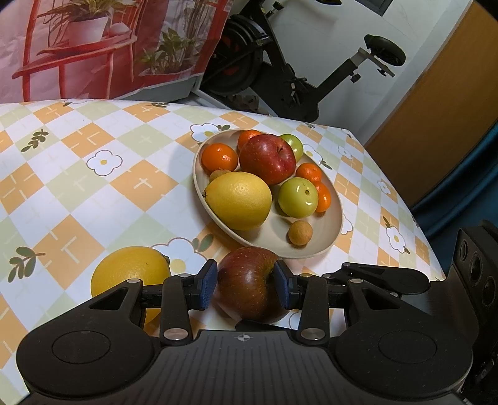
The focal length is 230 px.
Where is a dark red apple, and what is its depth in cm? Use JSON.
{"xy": [249, 285], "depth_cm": 14.1}
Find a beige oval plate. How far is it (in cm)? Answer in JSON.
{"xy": [327, 227], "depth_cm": 28.4}
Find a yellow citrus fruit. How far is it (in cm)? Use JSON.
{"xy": [131, 271], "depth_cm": 13.2}
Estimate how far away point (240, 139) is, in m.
0.302
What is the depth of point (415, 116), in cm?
60.4
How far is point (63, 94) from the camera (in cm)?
50.6
